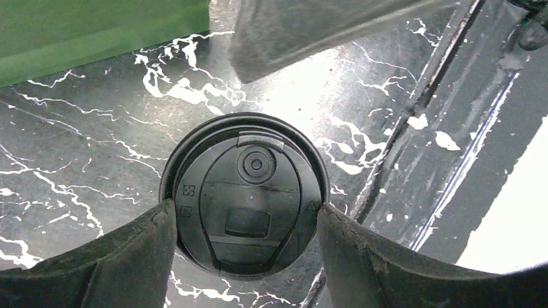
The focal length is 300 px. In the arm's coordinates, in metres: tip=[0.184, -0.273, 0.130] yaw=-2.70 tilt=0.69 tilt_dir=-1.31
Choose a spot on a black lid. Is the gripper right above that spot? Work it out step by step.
Black lid: at (243, 181)
Spot straight below the gripper: (247, 206)
Offset right in the image ~ -0.002 m
Offset up in the image ~ 0.014 m
Image right, in the arm's axes = (cos(yaw), sin(yaw)) = (cos(-2.70), sin(-2.70)) = (-0.904, -0.427)
Image up, in the arm's axes = (-sin(yaw), cos(yaw)) = (0.427, -0.904)
Move = offset right * image right + offset up * image up = -0.002 * (-0.904, -0.427) + 0.014 * (0.427, -0.904) = (0.008, -0.012) m
New position = tip + move = (0.184, -0.273) + (0.008, -0.012) = (0.192, -0.285) m
Length of the move = sqrt(0.008**2 + (-0.012)**2) = 0.014 m
Lined up (within 0.02 m)? 0.014 < 0.02, so yes
